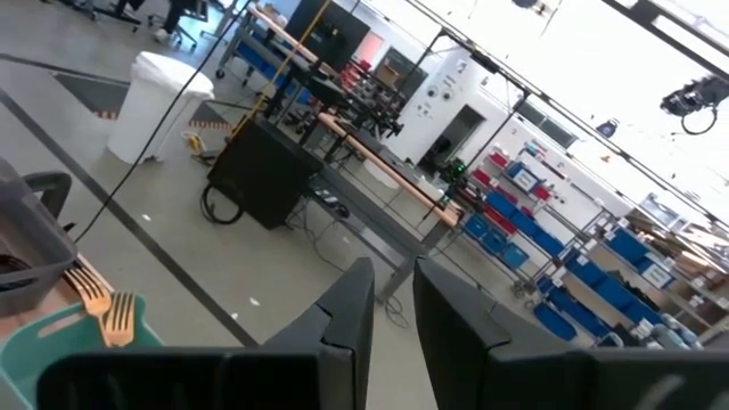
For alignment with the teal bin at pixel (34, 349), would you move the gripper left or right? left
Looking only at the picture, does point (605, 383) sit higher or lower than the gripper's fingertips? lower
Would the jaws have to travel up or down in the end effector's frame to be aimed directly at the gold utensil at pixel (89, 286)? down
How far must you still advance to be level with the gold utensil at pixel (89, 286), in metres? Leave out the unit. 0.237
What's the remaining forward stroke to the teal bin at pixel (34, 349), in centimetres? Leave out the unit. 18.0
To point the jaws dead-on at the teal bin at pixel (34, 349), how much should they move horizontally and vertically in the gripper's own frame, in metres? 0.320 to the left, 0.192 down
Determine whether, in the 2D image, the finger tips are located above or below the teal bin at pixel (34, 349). above
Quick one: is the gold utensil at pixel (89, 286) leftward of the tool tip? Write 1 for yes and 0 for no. 1
